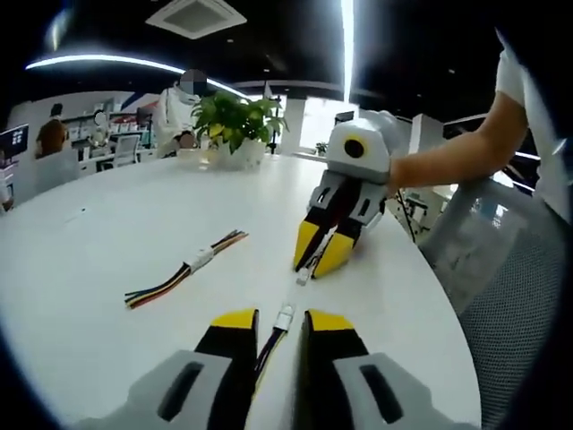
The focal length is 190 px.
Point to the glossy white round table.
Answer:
(107, 233)

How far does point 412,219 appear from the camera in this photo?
9.958 feet

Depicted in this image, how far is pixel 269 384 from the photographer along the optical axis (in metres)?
0.075

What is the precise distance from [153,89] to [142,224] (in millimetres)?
6196

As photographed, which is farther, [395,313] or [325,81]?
[325,81]

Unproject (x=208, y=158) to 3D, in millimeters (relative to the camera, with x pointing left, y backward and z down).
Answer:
(296, -663, -252)

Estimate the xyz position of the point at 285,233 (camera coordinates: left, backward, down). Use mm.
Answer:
(-1, -251, 13)

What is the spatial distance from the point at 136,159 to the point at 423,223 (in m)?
5.056

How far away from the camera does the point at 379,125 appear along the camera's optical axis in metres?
0.174

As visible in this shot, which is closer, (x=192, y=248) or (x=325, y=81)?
(x=192, y=248)

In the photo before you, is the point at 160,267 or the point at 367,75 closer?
the point at 160,267

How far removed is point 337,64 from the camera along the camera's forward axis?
287.0cm

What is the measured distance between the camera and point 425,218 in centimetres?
288.1

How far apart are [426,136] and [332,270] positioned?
5380mm

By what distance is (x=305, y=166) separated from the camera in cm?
112.5

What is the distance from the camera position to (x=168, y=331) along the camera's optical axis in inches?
3.63

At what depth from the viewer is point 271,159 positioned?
1192 mm

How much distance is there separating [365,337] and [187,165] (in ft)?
2.815
